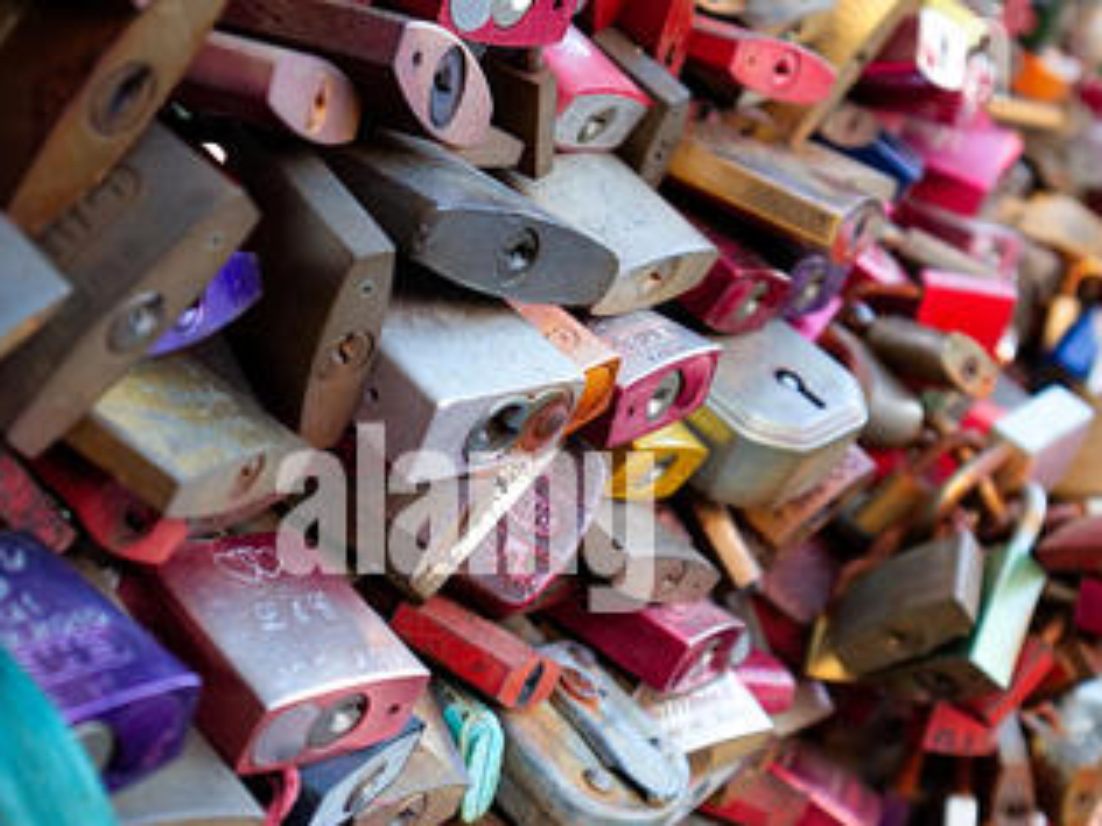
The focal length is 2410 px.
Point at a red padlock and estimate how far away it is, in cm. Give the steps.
Position in the image: (477, 652)
Endpoints: (397, 610), (551, 691)
Apparent span = sqrt((551 - 397)^2 + (691 - 610)^2) = 174 px
Real span: about 3.1 cm
Depth = focal length * real span / apparent span = 2410 * 3.1 / 174 = 42.9 cm
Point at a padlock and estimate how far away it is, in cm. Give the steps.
Position in the image: (117, 285)
Endpoints: (8, 439), (208, 159)
Apparent span = sqrt((208 - 8)^2 + (439 - 159)^2) = 344 px
Real span: about 4.8 cm
Depth = focal length * real span / apparent span = 2410 * 4.8 / 344 = 33.6 cm
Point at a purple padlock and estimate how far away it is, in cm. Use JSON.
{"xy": [82, 652], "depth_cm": 34.6}
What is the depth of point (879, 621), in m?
0.529
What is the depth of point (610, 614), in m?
0.476
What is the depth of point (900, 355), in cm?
55.7
